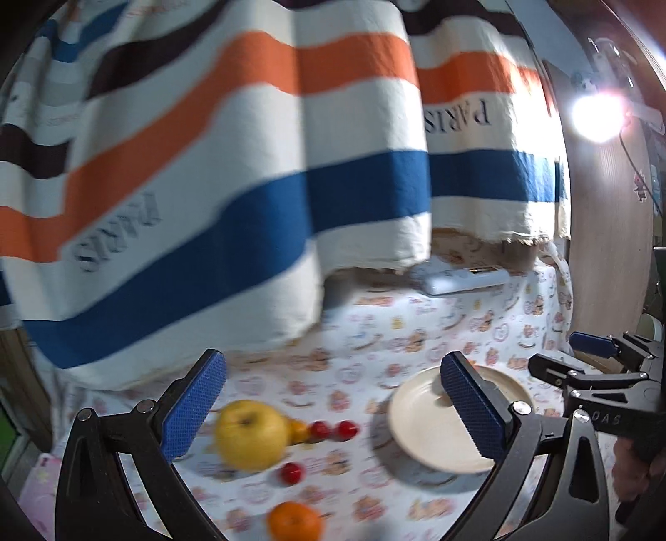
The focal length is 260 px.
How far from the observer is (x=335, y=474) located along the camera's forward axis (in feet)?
0.718

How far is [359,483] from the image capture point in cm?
20.3

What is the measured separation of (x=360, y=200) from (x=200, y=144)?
154 millimetres

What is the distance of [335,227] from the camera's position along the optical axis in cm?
24.8

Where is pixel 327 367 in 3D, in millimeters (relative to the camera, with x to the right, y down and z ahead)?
(-6, 114, 310)

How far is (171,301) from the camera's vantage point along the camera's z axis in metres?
0.207

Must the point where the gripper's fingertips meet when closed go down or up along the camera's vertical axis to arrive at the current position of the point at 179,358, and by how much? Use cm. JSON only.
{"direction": "down", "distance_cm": 4.6}

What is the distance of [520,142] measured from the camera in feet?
0.700

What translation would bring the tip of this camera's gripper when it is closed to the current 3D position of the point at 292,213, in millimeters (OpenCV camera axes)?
(-28, -81, 48)

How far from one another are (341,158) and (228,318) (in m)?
0.176

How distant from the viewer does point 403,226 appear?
22.5cm

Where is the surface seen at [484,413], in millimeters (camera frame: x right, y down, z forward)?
(49, 44, 63)

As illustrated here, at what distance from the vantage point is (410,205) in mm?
222

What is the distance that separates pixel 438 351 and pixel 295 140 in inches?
12.85

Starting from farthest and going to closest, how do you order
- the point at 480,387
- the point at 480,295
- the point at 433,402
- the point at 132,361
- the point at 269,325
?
the point at 480,295 → the point at 433,402 → the point at 132,361 → the point at 269,325 → the point at 480,387

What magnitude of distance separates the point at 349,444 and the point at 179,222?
302 mm

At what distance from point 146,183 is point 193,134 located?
0.070 metres

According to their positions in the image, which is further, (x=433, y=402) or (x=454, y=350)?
(x=454, y=350)

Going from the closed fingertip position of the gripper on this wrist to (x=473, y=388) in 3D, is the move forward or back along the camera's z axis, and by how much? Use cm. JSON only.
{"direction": "back", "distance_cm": 5.6}

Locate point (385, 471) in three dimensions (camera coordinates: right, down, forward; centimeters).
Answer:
(5.8, 20.9, 21.4)

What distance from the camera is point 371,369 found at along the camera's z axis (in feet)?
1.060

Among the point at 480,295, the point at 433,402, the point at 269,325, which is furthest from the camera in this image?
the point at 480,295

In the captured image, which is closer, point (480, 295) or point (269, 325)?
point (269, 325)

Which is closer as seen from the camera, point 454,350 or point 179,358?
point 179,358

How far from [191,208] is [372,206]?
16.2 centimetres

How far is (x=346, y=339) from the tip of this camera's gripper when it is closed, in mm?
177

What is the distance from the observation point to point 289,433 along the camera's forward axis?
0.262 metres
